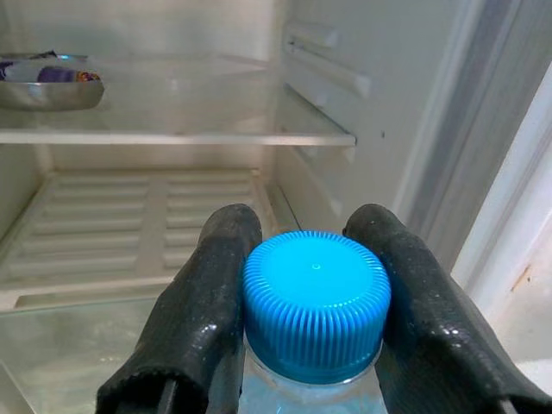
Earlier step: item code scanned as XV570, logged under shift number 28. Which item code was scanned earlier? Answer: XV570
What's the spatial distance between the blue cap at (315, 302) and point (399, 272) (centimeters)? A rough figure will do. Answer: 2
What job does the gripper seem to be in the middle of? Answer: It seems to be putting a bottle into a refrigerator or taking one out.
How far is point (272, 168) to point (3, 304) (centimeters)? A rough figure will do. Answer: 41
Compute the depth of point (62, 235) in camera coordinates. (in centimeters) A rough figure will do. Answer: 40
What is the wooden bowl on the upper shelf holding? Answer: The bowl is metal, and it holds wrapped items.
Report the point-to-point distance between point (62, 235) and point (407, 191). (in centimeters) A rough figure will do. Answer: 38
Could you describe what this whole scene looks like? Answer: A black two-fingered gripper holds a clear bottle by its ribbed blue cap in front of an open, mostly empty refrigerator. The inside is white with a few shelves, and a metal bowl holding some wrapped items sits on the upper left.
